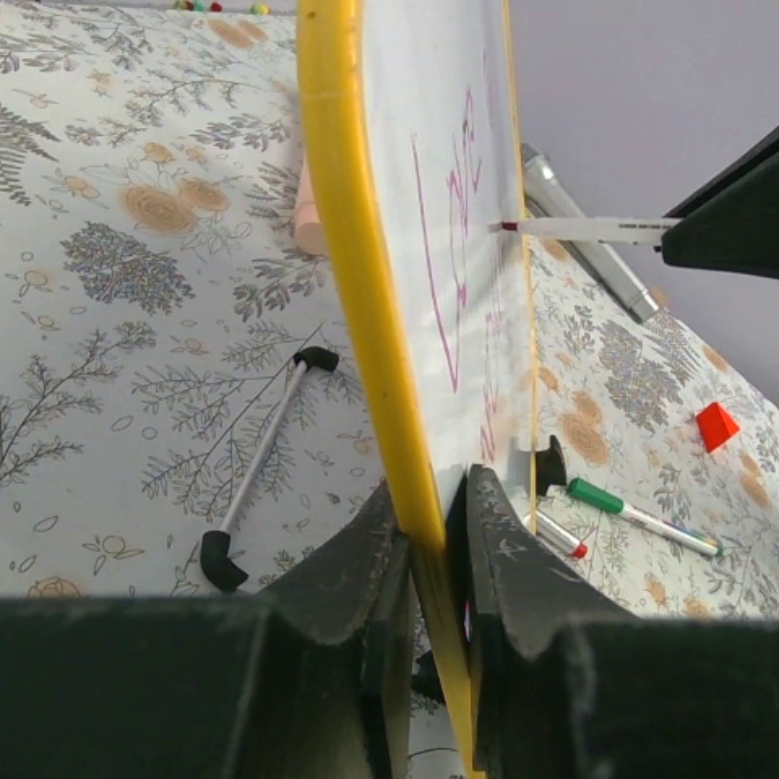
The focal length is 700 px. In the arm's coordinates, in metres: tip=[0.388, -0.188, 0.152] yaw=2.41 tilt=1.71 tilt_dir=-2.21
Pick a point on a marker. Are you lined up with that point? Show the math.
Marker: pixel (589, 494)
Going straight down, the gripper lands at: (437, 484)
Error right in the picture ≈ 0.200 m
Error up in the picture ≈ 0.197 m
Picture right, in the arm's axes = (cos(yaw), sin(yaw)) = (cos(2.41), sin(2.41)) = (-0.744, 0.668)
Picture up, in the arm's axes = (-sin(yaw), cos(yaw)) = (-0.668, -0.744)
Move = error right × picture right + error up × picture up = 0.200 × (-0.744, 0.668) + 0.197 × (-0.668, -0.744) = (-0.280, -0.013) m
New position = tip + move = (0.388, -0.188) + (-0.280, -0.013) = (0.108, -0.201) m
Distance to move = √((-0.280)² + (-0.013)²) = 0.280 m
Lined up (within 0.02 m)? 0.280 ≥ 0.02, so no
